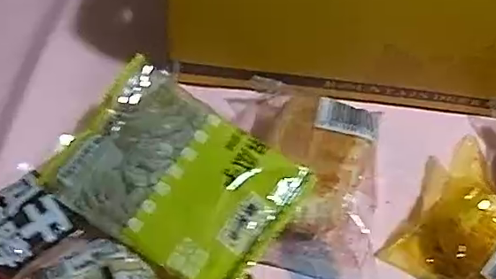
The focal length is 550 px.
Stitching this image onto the left end of a panorama, would the green packet at (158, 172) sit nearer the stitch line than the far edge?
=> no
Which direction, right or left, would you tug the green packet at (158, 172) to get it nearer the middle of the image?
=> right
